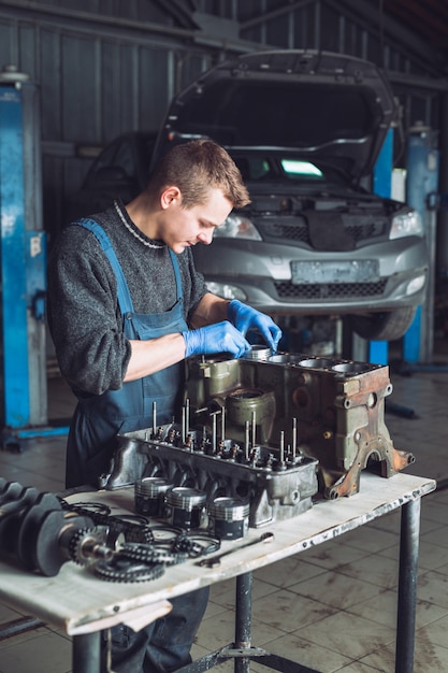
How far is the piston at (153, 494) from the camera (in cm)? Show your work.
Endpoints: (153, 476), (153, 516)
Actual size ≈ 8.5 cm
Size in the image = 516 - 476 = 40 px
Focal length ≈ 870 px
Distance from the camera = focal length * actual size / size in the image = 870 * 8.5 / 40 = 184.9 cm
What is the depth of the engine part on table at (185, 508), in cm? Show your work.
Endpoints: (185, 487), (185, 528)
Actual size ≈ 8.6 cm
Size in the image = 528 - 487 = 41 px
Distance from the camera = focal length * actual size / size in the image = 870 * 8.6 / 41 = 182.5 cm
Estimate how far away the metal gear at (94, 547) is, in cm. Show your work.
Endpoints: (68, 550), (113, 550)
Actual size ≈ 7.9 cm
Size in the image = 113 - 68 = 45 px
Distance from the camera = focal length * actual size / size in the image = 870 * 7.9 / 45 = 152.7 cm
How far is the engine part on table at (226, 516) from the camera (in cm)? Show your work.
Endpoints: (229, 497), (229, 540)
Actual size ≈ 8.5 cm
Size in the image = 540 - 497 = 43 px
Distance from the camera = focal length * actual size / size in the image = 870 * 8.5 / 43 = 172.0 cm
